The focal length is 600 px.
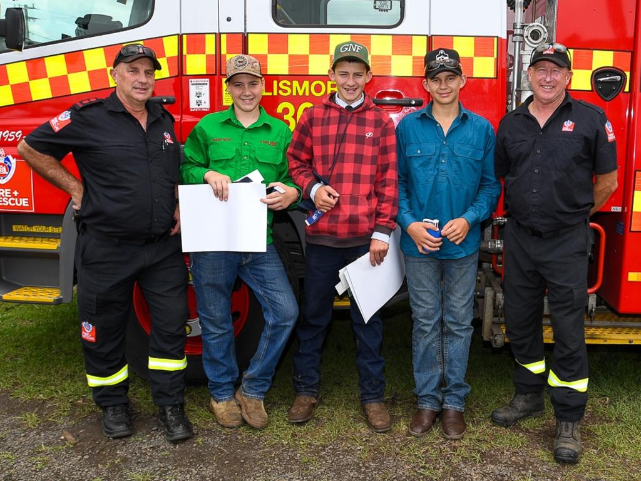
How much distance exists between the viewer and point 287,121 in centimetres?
308

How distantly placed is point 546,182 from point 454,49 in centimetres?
83

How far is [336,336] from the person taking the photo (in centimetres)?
436

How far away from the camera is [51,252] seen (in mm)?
3127

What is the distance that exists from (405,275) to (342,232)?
44cm

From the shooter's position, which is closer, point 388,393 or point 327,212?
point 327,212

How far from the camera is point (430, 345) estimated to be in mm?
2900

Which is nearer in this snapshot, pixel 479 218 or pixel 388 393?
pixel 479 218

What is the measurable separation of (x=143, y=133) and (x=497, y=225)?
183cm

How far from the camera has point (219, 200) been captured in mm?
2732

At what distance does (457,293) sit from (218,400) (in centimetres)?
131

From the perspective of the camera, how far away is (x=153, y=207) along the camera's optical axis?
2.68 m

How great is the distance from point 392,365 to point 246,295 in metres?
1.15

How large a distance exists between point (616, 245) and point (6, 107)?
3284 mm

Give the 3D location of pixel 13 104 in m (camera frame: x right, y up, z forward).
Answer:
(-1.65, 0.73, 3.21)

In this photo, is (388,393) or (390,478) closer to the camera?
(390,478)

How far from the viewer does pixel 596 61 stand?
293cm

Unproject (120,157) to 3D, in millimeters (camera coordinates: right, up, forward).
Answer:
(-874, 362, 2615)

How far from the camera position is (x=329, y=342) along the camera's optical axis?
4.25 m

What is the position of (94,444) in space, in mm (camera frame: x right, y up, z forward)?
(-1079, -971, 2854)

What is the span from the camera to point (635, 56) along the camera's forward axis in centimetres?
290
